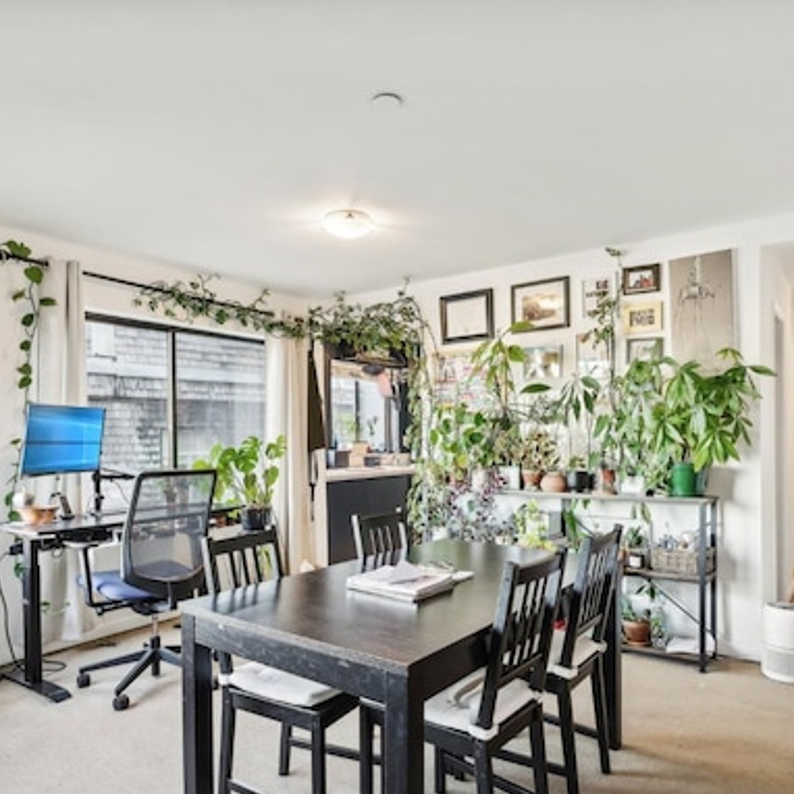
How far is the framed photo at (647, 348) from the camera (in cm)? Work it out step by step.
Endpoints: (625, 351), (664, 348)
Actual span ≈ 24.0 cm
Apparent span = √((664 - 625)² + (351 - 348)²) = 39 px
Focal length ≈ 650 px
Depth = focal length × actual span / apparent span = 650 × 24.0 / 39 = 400.0 cm
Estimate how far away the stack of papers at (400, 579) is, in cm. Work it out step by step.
Endpoints: (345, 582), (470, 575)
Actual span ≈ 43.0 cm
Apparent span = √((470 - 345)² + (582 - 575)²) = 125 px
Depth = focal length × actual span / apparent span = 650 × 43.0 / 125 = 223.6 cm
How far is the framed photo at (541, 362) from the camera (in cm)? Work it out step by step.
Endpoints: (524, 364), (563, 363)
Actual span ≈ 26.6 cm
Apparent span = √((563 - 524)² + (364 - 363)²) = 39 px
Depth = focal length × actual span / apparent span = 650 × 26.6 / 39 = 443.3 cm
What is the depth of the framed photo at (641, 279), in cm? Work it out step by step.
Endpoints: (621, 279), (661, 279)
Actual span ≈ 24.8 cm
Apparent span = 661 - 621 = 40 px
Depth = focal length × actual span / apparent span = 650 × 24.8 / 40 = 403.0 cm
